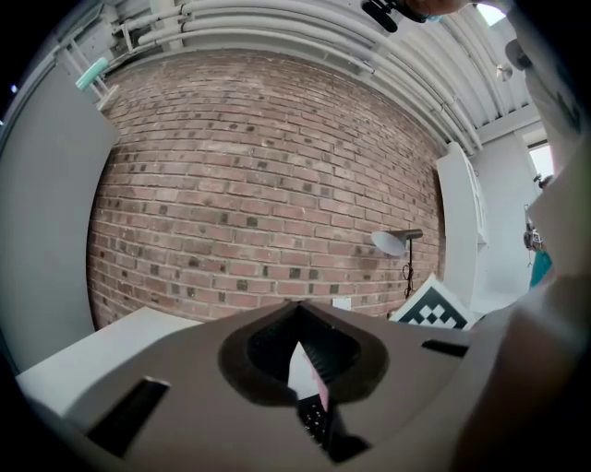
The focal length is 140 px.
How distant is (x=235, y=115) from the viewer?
507 millimetres

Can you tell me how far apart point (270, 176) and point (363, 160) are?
51.8 cm

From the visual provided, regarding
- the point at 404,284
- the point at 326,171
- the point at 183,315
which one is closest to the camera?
the point at 183,315

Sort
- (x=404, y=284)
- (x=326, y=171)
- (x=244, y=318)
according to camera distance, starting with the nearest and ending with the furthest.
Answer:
(x=244, y=318) → (x=326, y=171) → (x=404, y=284)

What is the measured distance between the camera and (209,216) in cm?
46.5

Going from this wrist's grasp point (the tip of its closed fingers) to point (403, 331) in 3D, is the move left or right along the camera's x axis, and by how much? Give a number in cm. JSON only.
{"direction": "right", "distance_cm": 4.5}

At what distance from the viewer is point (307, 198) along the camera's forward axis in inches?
22.25

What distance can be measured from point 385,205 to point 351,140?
1.335 ft

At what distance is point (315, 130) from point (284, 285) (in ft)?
2.440

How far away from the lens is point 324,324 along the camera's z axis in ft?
0.236

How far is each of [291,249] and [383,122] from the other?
1156mm

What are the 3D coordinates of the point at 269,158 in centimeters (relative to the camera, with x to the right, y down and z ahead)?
(-11.6, -32.0, 53.7)

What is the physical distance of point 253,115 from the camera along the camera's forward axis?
1.739 feet

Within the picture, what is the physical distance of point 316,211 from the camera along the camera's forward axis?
1.875 ft

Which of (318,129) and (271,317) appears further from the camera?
(318,129)

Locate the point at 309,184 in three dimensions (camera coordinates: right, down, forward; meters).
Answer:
(0.056, -0.210, 0.573)

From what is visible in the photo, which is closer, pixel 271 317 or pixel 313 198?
pixel 271 317

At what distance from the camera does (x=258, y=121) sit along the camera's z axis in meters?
0.534

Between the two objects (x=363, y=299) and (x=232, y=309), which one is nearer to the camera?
(x=232, y=309)

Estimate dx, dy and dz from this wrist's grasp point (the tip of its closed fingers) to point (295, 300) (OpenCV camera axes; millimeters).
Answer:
(-15, 210, 410)

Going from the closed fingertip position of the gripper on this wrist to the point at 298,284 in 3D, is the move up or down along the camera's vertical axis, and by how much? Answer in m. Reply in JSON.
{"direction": "down", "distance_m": 0.147}

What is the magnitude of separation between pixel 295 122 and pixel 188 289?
0.876m

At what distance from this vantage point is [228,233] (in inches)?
18.87

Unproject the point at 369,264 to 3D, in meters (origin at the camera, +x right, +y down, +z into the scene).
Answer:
(0.355, 0.147, 0.623)

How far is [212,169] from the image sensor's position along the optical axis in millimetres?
476

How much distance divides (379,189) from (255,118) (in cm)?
73.3

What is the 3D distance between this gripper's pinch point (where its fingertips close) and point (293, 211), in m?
0.459
